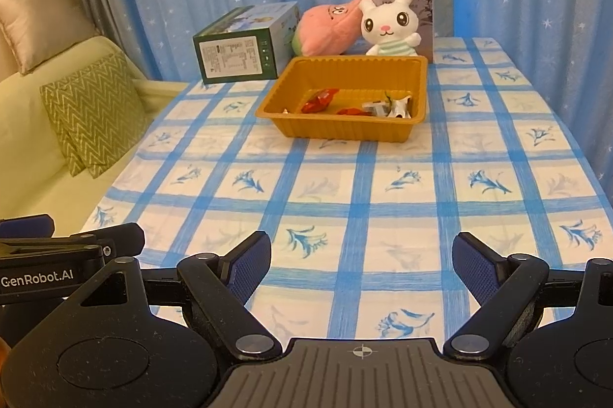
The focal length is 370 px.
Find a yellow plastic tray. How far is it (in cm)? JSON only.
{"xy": [364, 79], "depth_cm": 72.2}
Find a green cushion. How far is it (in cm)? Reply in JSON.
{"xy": [96, 104], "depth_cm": 112.7}
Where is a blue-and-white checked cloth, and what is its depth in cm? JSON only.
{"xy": [361, 223], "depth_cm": 46.6}
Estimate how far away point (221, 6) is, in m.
1.19
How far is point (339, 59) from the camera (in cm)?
71.1
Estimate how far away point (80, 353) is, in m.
0.04
